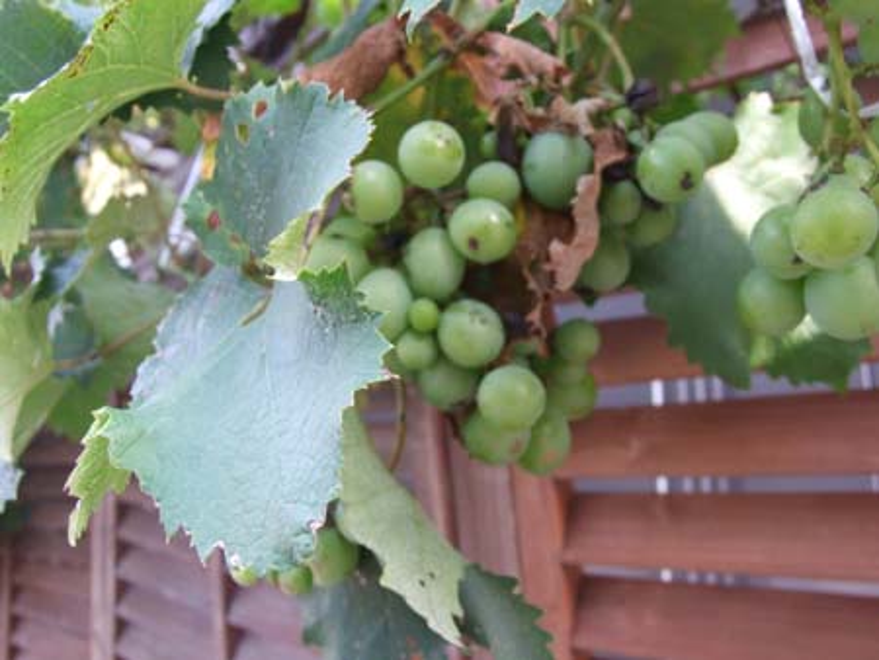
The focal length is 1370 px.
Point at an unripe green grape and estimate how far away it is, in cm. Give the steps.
Location: (555, 168)
Opposite edges: (542, 204), (567, 135)
Apparent size = sqrt((567 - 542)^2 + (204 - 135)^2) = 73 px
True size ≈ 1.8 cm
Depth = focal length * true size / apparent size = 1370 * 1.8 / 73 = 33.8 cm
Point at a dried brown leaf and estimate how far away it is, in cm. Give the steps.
Location: (585, 211)
Opposite edges: (559, 289), (614, 131)
Apparent size = sqrt((614 - 559)^2 + (289 - 131)^2) = 167 px
True size ≈ 4.2 cm
Depth = focal length * true size / apparent size = 1370 * 4.2 / 167 = 34.5 cm
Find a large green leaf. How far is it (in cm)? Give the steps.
Location: (247, 412)
Opposite edges: (196, 545), (305, 276)
Apparent size = sqrt((305 - 196)^2 + (545 - 276)^2) = 290 px
True size ≈ 6.4 cm
Depth = focal length * true size / apparent size = 1370 * 6.4 / 290 = 30.2 cm
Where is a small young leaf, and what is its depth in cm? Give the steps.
Location: (397, 534)
Opposite edges: (342, 422), (460, 641)
Apparent size = sqrt((460 - 342)^2 + (641 - 422)^2) = 249 px
True size ≈ 6.3 cm
Depth = focal length * true size / apparent size = 1370 * 6.3 / 249 = 34.7 cm
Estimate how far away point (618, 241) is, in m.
0.36
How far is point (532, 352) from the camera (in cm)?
36.0
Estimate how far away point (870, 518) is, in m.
0.41
